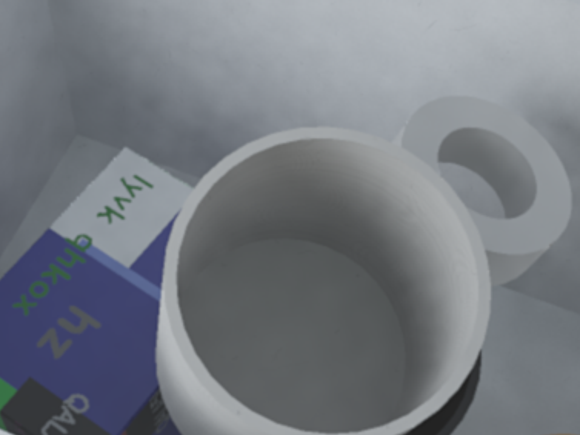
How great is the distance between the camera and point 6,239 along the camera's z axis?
1.739 ft

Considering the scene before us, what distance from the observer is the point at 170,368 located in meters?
0.35

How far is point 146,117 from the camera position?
20.81 inches

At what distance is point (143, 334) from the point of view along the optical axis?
43.9 cm

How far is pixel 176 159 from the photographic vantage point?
546 millimetres

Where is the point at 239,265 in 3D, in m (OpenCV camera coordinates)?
(-0.016, 0.015, 0.410)

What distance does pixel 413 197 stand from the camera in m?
0.34

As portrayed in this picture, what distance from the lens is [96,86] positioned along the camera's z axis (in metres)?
0.53

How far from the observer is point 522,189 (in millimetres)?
398

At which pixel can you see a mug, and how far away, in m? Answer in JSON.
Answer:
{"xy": [322, 323], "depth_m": 0.408}

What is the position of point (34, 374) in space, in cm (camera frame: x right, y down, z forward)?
(-8.4, 5.1, 43.1)
